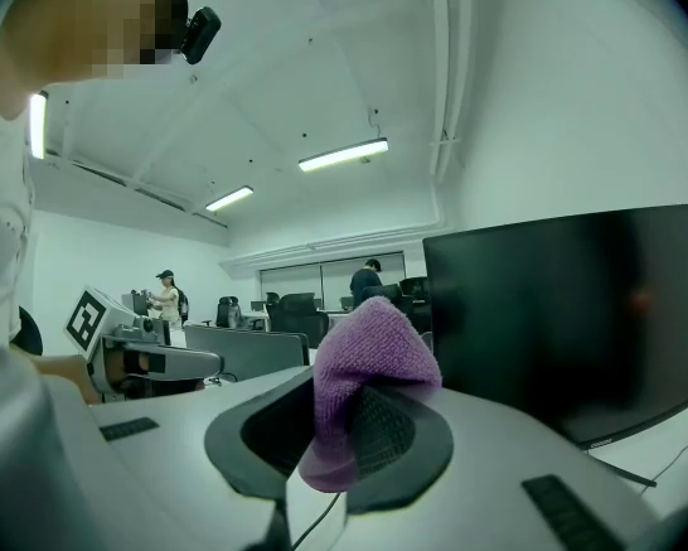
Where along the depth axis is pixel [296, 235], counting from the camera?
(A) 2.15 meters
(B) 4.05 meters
(B) 4.05 meters
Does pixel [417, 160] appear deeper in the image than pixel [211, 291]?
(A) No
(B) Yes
(A) No
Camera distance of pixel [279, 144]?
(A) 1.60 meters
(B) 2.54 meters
(B) 2.54 meters
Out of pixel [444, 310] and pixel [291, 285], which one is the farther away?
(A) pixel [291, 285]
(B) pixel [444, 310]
(A) pixel [291, 285]
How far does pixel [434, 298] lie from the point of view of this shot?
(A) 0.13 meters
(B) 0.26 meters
(B) 0.26 meters
